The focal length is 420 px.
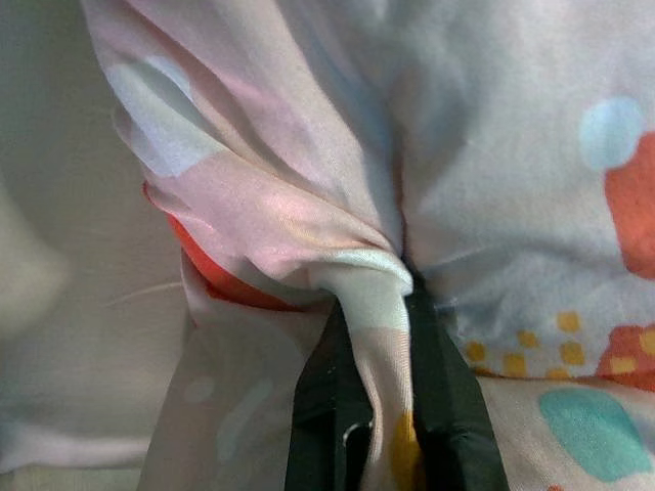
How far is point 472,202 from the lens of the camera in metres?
0.072

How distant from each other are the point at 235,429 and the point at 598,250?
0.303 ft

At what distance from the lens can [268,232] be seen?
0.264ft

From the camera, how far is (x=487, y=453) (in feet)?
0.199

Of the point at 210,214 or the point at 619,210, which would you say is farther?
the point at 210,214

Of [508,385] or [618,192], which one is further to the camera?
[508,385]

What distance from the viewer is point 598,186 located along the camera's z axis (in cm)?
6.5

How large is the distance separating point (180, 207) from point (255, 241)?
2.0 centimetres

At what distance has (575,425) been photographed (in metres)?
0.078

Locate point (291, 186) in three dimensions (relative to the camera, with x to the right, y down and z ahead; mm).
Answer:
(-8, -11, 79)

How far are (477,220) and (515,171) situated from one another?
0.011m

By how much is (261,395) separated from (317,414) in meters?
0.044

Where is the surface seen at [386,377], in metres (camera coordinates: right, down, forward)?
(0.009, 0.021, 0.067)

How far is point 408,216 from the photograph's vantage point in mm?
81

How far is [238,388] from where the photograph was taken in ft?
0.378

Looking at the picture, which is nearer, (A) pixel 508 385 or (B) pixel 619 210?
(B) pixel 619 210

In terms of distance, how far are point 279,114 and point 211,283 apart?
5.6 centimetres

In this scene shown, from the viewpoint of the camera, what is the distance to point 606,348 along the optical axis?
8.2cm

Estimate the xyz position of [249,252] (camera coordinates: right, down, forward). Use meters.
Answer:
(-0.017, 0.001, 0.086)

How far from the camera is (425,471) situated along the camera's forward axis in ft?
0.204

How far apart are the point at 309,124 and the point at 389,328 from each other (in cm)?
3.8
